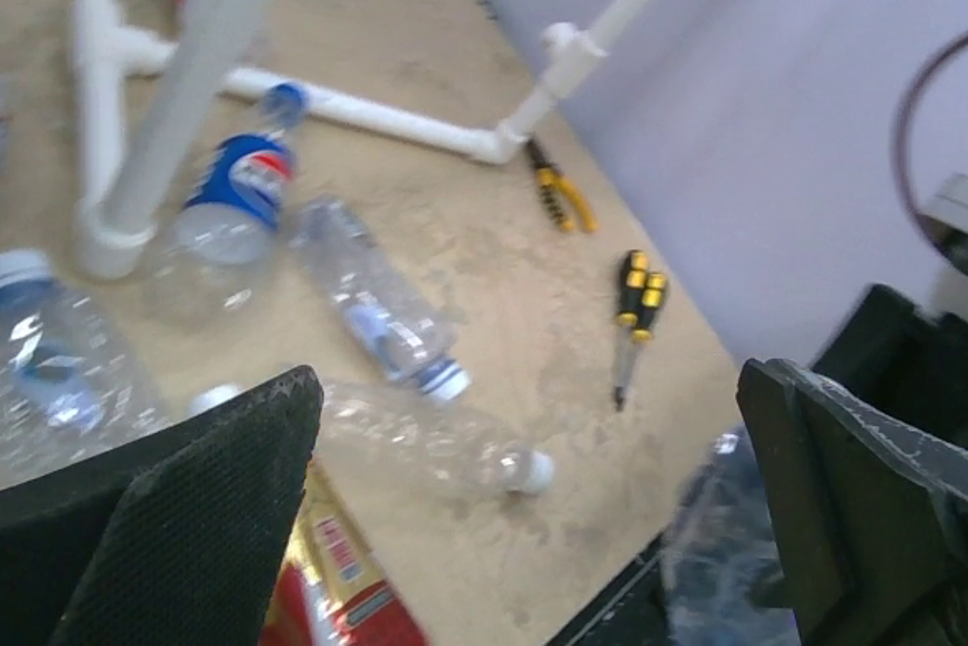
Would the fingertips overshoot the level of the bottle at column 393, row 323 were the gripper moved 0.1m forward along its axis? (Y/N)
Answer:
N.
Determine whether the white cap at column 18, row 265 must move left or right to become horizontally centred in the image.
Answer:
right
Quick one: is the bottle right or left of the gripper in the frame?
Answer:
left
